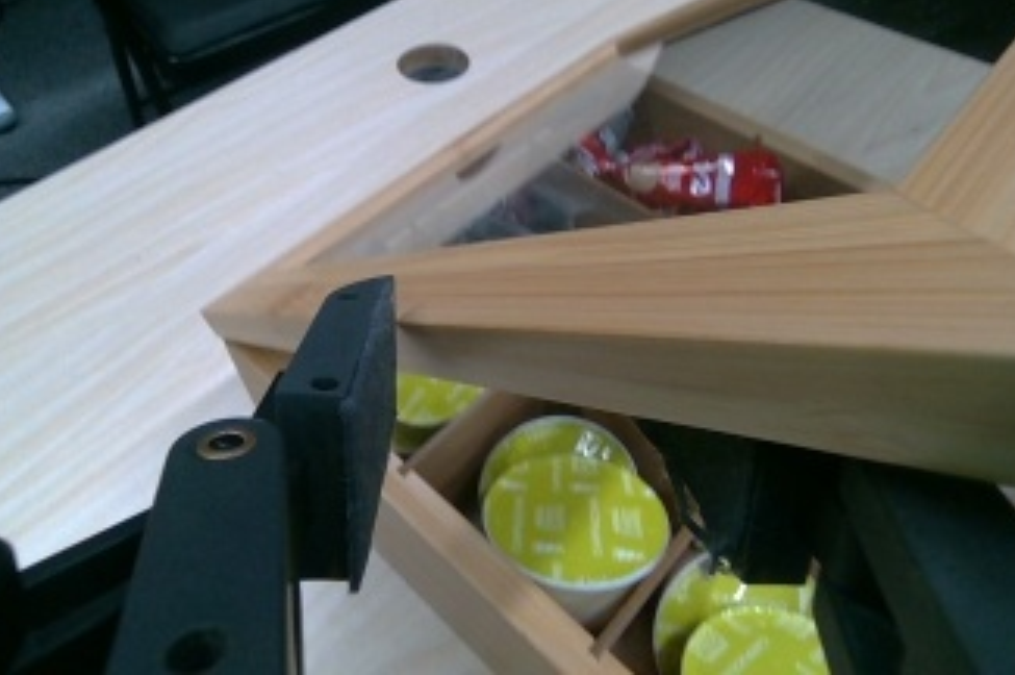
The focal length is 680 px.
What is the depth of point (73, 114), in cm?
148.8
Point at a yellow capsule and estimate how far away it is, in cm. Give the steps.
Location: (573, 507)
Opposite edges: (517, 466), (640, 577)
Span in the image = √((640 − 517)² + (577 − 466)²) = 166 px
Real span ≈ 5.1 cm
Distance from the camera = focal length × real span ÷ span in the image = 680 × 5.1 ÷ 166 = 20.9 cm
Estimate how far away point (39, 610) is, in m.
0.060
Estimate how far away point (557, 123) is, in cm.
29.6
